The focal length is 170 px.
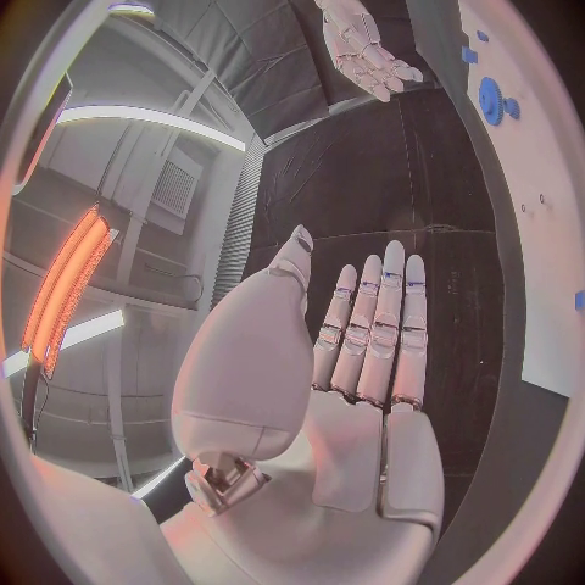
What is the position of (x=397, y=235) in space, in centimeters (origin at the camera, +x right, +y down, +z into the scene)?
(41.9, -19.6, 57.9)

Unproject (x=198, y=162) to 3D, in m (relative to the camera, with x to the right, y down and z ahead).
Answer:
(-1.289, -1.424, 1.709)

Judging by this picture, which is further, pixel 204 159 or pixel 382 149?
pixel 204 159

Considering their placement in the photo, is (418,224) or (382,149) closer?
(418,224)

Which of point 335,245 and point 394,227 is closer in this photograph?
point 394,227

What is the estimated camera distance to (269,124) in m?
1.031

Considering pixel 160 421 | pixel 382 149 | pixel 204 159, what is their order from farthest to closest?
pixel 204 159 > pixel 160 421 > pixel 382 149

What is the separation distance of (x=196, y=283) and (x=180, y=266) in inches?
16.51

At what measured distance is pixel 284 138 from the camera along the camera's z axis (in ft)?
3.598

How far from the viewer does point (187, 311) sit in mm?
1695

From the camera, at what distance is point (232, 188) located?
1.522 metres

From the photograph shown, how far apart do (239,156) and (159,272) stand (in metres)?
1.455

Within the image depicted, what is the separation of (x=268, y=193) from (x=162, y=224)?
147.4 cm

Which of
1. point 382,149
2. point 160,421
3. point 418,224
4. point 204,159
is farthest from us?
point 204,159

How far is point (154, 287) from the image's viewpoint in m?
1.554

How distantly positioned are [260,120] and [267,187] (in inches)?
18.75

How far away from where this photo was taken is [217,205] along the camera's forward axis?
166.2 centimetres

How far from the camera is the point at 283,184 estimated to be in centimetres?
101.2

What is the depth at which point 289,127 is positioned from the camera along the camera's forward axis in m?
1.035

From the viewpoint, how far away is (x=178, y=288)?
1799mm

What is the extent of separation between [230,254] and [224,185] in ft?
2.752

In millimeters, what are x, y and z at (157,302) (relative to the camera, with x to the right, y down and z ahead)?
(-1540, 62, 1482)

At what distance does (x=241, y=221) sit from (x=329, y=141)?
0.837m
